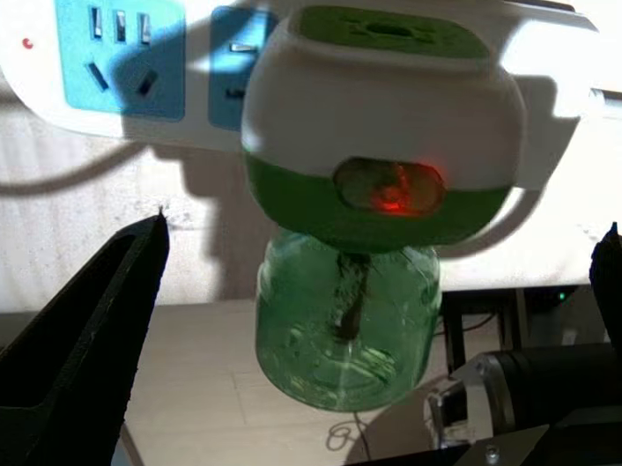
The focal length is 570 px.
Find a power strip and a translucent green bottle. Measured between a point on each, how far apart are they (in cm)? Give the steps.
Power strip: pixel (133, 22), depth ≈ 15.2 cm
Translucent green bottle: pixel (348, 304), depth ≈ 13.2 cm
Offset in the image plane ≈ 9.4 cm
Depth offset = 15.2 − 13.2 = 2.0 cm
Total distance = √(offset in the image plane² + depth offset²) = √(9.4² + 2.0²) = 9.6 cm
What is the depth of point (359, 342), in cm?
13.5
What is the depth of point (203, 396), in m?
1.52
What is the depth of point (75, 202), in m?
0.21
